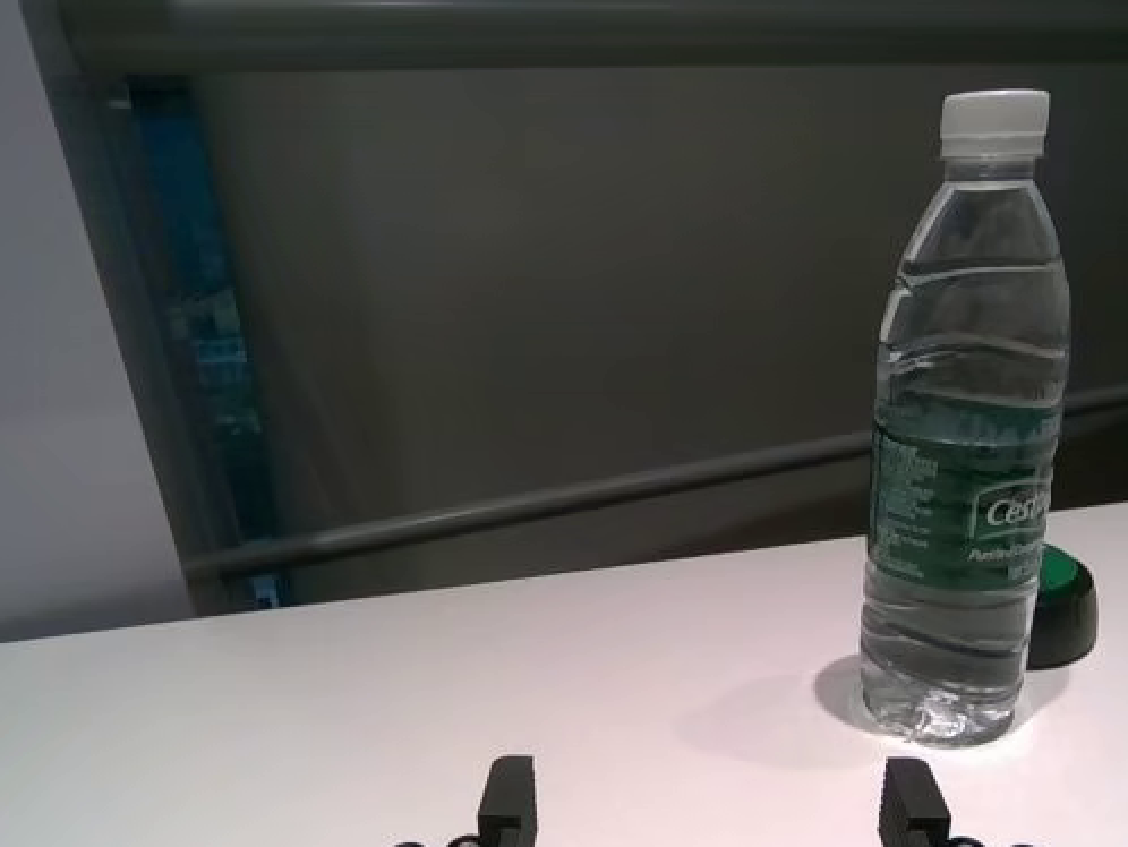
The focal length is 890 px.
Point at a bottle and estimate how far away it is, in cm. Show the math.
Location: (975, 322)
Edges: (949, 745), (989, 91)
Apparent span = sqrt((989 - 949)^2 + (745 - 91)^2) = 655 px
Real span ≈ 21.5 cm
Depth = focal length * real span / apparent span = 890 * 21.5 / 655 = 29.2 cm
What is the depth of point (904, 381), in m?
0.29
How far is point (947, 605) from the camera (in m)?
0.30
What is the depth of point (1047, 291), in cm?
26.9
